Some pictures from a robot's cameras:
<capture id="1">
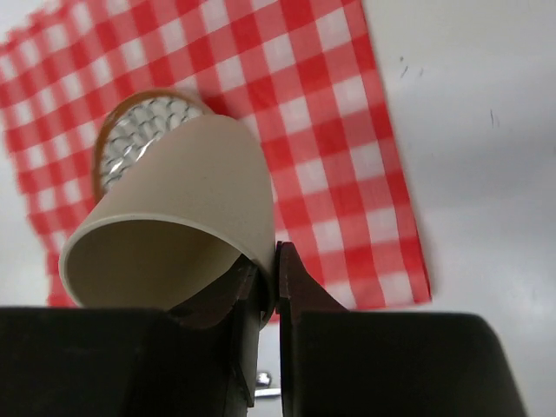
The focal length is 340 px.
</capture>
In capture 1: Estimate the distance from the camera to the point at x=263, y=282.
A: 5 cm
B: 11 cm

B

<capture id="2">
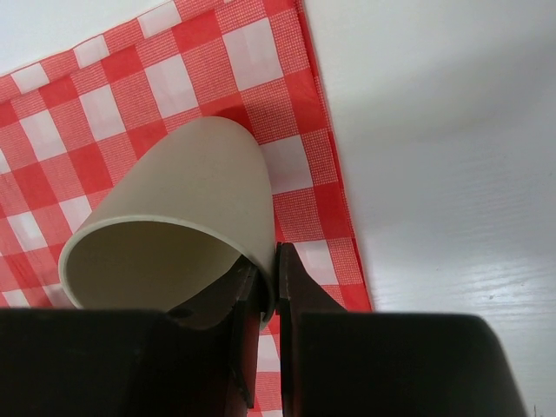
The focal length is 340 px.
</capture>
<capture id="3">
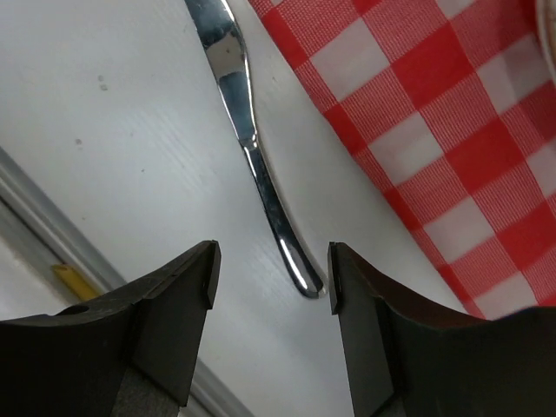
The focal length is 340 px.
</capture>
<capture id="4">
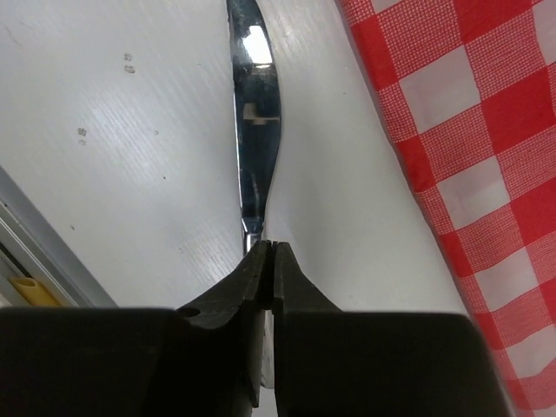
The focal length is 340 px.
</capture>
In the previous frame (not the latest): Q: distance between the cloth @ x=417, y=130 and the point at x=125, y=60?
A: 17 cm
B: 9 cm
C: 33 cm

A

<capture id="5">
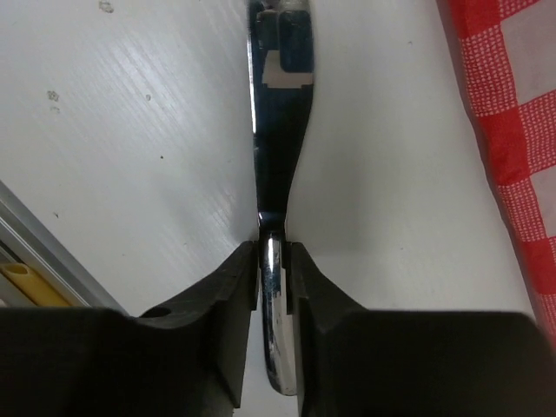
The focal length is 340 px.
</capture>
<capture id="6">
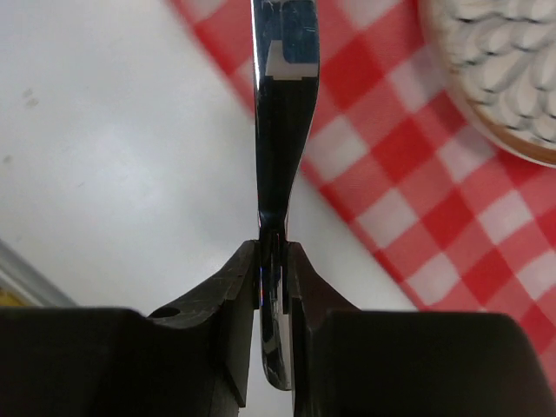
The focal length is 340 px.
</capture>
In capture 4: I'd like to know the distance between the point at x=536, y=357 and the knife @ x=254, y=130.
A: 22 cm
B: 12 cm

A

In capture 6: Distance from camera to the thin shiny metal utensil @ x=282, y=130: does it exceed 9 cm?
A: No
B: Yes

B

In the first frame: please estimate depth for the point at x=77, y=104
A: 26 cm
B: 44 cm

B

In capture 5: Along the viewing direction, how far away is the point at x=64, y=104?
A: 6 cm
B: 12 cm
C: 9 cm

B

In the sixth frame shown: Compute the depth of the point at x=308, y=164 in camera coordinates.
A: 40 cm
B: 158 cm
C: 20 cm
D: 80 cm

C

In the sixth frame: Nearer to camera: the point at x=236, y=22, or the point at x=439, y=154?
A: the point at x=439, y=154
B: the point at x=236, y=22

B

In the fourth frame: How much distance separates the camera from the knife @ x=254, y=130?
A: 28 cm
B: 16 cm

B

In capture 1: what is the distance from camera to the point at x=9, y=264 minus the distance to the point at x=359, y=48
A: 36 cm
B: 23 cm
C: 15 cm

B

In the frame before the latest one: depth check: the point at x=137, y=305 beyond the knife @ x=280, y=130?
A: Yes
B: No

A

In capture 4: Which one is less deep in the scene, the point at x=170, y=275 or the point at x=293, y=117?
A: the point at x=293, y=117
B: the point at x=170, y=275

A

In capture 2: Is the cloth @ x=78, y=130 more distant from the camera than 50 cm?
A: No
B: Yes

A

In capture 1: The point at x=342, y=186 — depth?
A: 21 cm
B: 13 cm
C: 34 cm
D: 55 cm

C

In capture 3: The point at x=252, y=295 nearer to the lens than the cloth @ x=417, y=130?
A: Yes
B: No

B

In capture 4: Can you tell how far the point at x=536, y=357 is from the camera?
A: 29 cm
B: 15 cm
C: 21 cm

C

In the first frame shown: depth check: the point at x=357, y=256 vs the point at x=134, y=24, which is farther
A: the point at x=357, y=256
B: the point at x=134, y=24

B

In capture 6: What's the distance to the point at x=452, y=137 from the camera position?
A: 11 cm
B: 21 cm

B

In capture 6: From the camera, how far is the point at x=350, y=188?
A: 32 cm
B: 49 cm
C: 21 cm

C

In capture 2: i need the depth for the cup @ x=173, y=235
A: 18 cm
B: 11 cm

A

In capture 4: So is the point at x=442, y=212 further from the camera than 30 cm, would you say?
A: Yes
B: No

B

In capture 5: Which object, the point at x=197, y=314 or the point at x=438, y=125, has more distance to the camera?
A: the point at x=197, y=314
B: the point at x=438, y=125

B

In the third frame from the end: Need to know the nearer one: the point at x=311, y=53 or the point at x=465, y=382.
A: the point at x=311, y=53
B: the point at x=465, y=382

B

